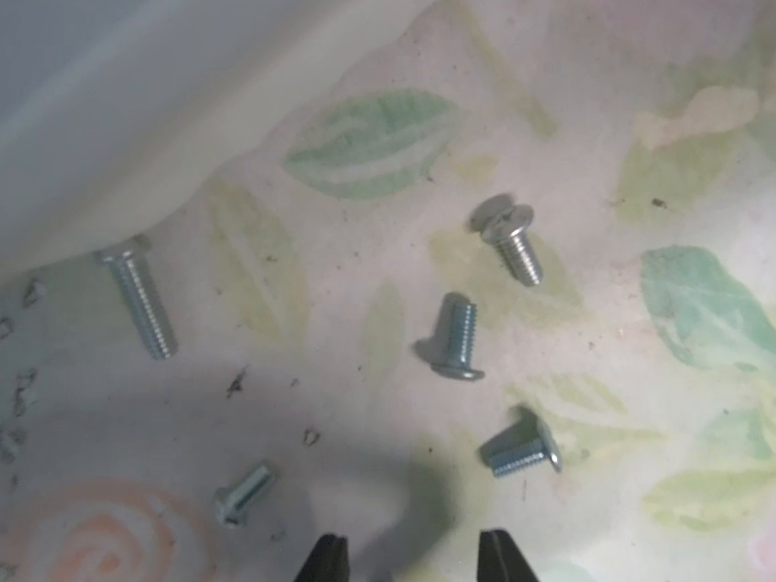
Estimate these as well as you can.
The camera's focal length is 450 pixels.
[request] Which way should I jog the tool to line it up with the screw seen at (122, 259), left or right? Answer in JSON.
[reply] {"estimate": "left"}
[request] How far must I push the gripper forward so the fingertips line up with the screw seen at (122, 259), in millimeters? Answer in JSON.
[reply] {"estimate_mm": 20}
